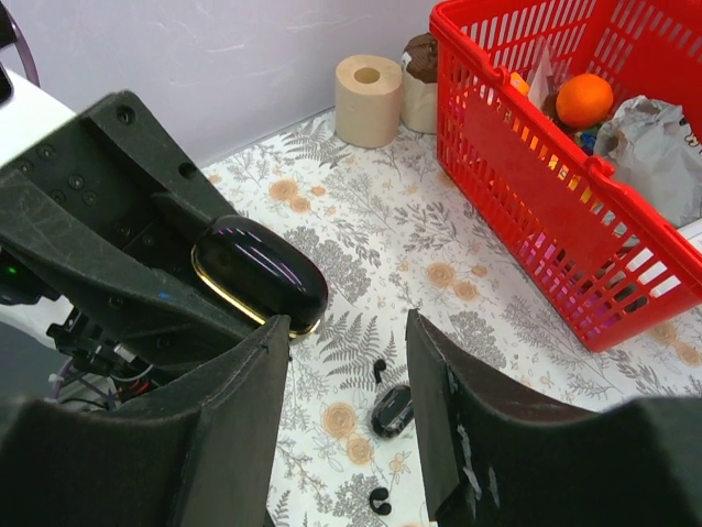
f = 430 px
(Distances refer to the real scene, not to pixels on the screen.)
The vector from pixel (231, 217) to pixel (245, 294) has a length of three centimetres.
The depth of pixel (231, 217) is seventeen centimetres.
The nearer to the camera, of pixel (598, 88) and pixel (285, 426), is pixel (285, 426).
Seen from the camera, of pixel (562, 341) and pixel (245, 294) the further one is pixel (562, 341).
